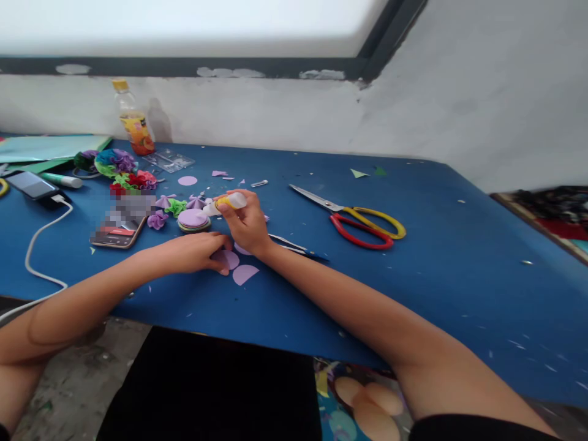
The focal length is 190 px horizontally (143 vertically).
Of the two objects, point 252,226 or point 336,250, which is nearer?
point 252,226

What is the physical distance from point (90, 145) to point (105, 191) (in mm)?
282

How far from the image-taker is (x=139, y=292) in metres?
0.218

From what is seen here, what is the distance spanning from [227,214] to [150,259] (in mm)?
127

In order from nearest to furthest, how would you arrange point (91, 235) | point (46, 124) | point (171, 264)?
point (171, 264)
point (91, 235)
point (46, 124)

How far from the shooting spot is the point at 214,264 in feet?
0.843

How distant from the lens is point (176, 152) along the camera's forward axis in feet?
1.550

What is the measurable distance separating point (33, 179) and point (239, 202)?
1.453ft

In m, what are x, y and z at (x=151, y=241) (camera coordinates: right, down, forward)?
(-0.233, 0.051, 0.275)

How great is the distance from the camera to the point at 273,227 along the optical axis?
1.244 feet

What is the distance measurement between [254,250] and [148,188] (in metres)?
0.291

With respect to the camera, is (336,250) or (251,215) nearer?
(251,215)

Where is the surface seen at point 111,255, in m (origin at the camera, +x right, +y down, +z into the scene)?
(-0.282, 0.078, 0.233)

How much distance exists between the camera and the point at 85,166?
298 millimetres

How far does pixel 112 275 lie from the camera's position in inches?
6.18

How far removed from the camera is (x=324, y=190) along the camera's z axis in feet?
1.642

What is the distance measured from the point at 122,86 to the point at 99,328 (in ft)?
3.993

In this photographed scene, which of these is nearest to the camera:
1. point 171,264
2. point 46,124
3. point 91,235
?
point 171,264

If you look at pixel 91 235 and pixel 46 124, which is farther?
pixel 46 124

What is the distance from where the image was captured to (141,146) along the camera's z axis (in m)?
0.405

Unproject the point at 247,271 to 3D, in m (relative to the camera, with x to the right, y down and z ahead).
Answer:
(-0.067, 0.104, 0.299)

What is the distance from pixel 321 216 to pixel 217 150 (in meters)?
0.371

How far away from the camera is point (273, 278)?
0.307 meters
